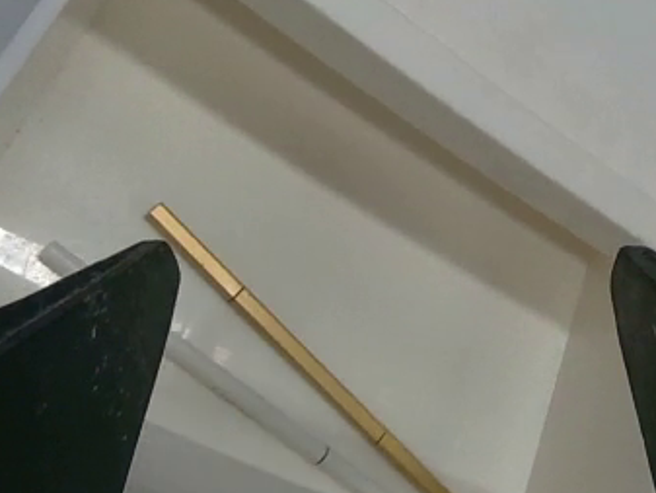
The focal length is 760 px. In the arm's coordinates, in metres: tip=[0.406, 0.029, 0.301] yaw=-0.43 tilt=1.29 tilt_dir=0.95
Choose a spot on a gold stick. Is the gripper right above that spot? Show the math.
Gold stick: at (306, 357)
Going straight down, the gripper lands at: (190, 336)
Gap right in the image ≈ 0.039 m
Gap up in the image ≈ -0.004 m
Image right, in the arm's axes = (cos(yaw), sin(yaw)) = (cos(-0.43), sin(-0.43)) = (0.909, -0.417)
Image up, in the arm's axes = (-sin(yaw), cos(yaw)) = (0.417, 0.909)
Move = gap right × image right + gap up × image up = 0.039 × (0.909, -0.417) + (-0.004) × (0.417, 0.909) = (0.034, -0.020) m
Goal = tip + move = (0.406, 0.029) + (0.034, -0.020) = (0.440, 0.009) m
Distance to move = √(0.034² + (-0.020)²) = 0.039 m
Lined up (within 0.02 m)? 0.039 ≥ 0.02, so no
